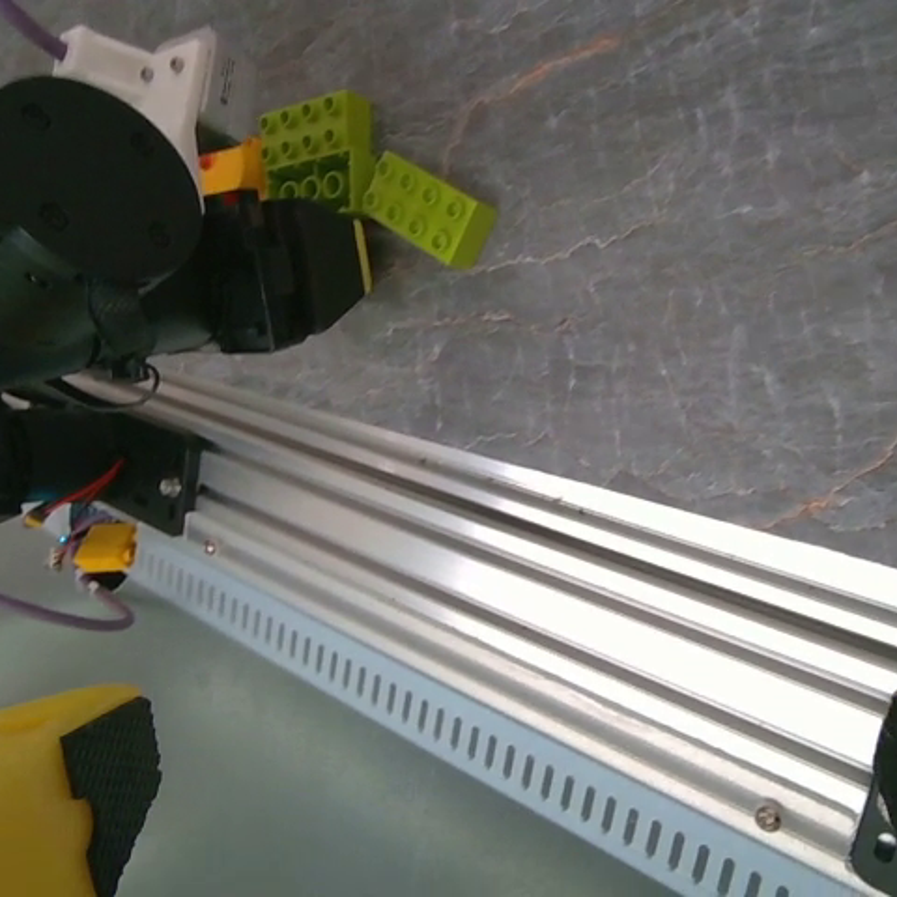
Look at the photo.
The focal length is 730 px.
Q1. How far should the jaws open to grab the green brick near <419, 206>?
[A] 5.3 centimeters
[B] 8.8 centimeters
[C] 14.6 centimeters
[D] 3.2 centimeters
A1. [D]

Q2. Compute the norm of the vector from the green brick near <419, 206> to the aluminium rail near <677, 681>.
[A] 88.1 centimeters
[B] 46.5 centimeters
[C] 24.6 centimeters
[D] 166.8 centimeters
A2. [C]

